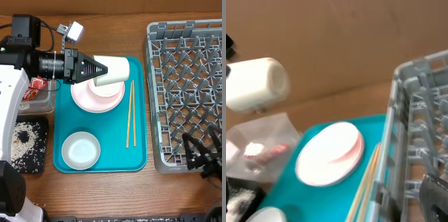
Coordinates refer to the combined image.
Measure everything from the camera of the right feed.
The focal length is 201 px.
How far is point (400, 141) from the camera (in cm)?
38.0
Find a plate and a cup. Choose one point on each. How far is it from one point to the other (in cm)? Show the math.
Plate: pixel (329, 154), depth ≈ 48.5 cm
Cup: pixel (254, 83), depth ≈ 27.1 cm
Difference in the image plane ≈ 17.9 cm
Depth difference = 48.5 - 27.1 = 21.4 cm
Distance = sqrt(difference in the image plane^2 + depth difference^2) = sqrt(17.9^2 + 21.4^2) = 27.9 cm
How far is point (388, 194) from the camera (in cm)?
29.9
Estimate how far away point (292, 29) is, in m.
0.696
